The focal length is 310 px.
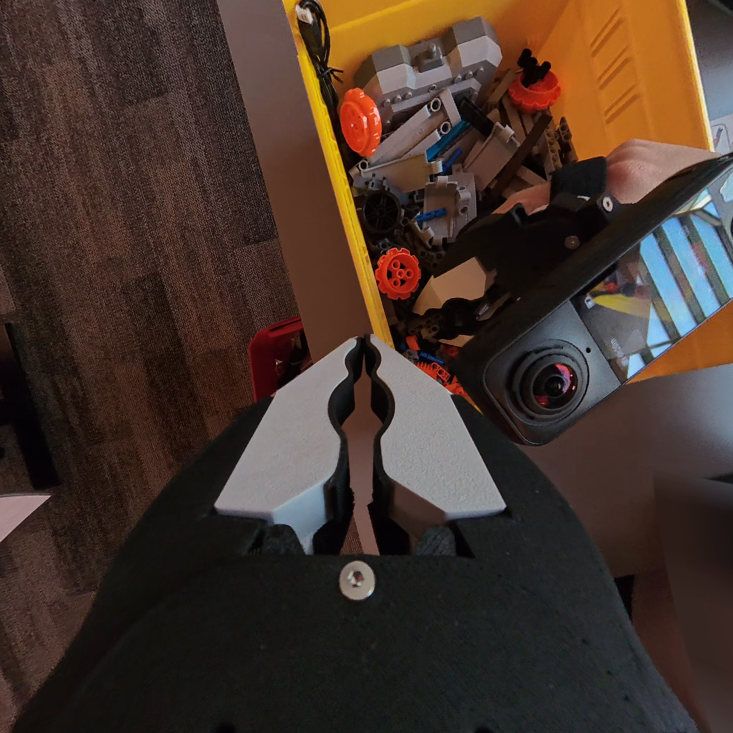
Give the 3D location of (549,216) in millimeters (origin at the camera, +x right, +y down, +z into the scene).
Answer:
(80, -66, 135)

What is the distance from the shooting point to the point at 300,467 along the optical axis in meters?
0.074

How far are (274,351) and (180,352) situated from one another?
397mm

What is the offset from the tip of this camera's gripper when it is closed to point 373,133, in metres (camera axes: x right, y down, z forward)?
(0.005, -0.150, 0.065)

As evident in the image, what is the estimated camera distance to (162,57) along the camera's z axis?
936 millimetres

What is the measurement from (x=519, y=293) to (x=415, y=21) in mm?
202

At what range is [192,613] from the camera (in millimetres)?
47

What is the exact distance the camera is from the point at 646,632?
0.343 m

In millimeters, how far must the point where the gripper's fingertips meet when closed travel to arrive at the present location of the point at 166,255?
1104

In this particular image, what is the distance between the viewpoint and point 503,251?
160 millimetres

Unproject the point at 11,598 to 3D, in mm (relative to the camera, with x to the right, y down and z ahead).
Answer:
(-1270, 830, 1101)

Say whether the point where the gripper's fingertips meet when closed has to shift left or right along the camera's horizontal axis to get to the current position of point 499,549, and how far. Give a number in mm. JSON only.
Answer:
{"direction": "right", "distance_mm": 25}

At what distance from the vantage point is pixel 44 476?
1.043 metres

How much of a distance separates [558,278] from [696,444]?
32.5cm

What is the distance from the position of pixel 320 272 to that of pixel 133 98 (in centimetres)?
120.0

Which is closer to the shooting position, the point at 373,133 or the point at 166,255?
the point at 373,133

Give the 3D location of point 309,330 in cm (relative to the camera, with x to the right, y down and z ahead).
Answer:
(-5.5, -3.5, 29.3)

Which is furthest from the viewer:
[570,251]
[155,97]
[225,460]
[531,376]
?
[155,97]

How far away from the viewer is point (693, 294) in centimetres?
10.1

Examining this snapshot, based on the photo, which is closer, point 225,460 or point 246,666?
point 246,666

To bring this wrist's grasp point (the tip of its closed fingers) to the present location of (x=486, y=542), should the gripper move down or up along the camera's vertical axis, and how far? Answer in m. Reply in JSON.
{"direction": "down", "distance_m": 0.048}

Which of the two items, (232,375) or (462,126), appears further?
(232,375)

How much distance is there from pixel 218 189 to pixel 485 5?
982 mm

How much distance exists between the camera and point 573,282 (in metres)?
0.099

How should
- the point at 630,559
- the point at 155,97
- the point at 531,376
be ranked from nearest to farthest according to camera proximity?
the point at 531,376 → the point at 630,559 → the point at 155,97

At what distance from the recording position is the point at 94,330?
1012mm

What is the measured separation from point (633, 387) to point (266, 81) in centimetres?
43.5
